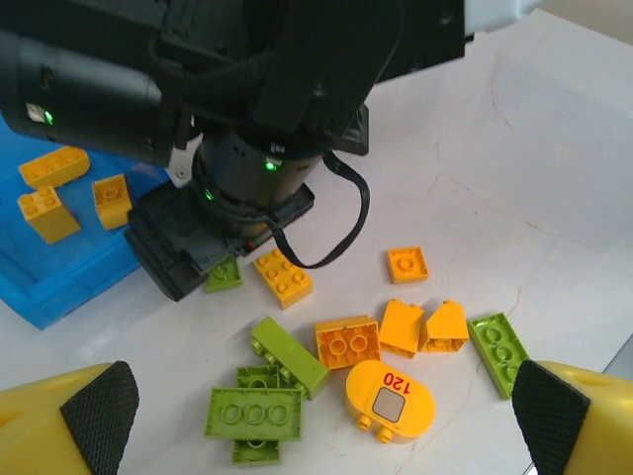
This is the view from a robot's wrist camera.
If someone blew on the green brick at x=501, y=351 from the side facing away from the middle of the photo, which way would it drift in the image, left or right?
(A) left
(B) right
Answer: (A) left
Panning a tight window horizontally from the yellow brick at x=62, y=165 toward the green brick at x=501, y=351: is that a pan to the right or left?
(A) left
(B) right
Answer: (B) right
